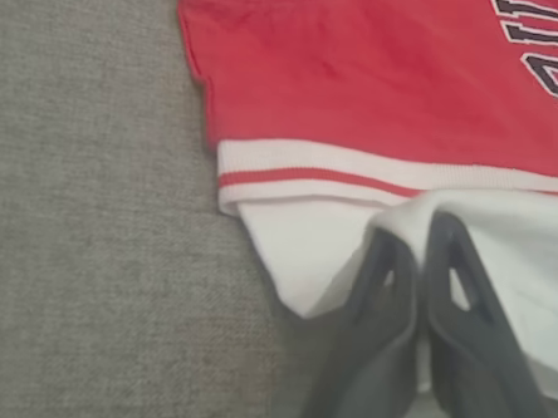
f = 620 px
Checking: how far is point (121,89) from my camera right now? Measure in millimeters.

173mm

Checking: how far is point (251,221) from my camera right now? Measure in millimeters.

160mm

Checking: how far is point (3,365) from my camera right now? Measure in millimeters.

134mm

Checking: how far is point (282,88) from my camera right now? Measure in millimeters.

181mm

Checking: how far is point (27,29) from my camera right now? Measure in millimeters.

173mm

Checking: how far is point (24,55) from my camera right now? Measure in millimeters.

169mm

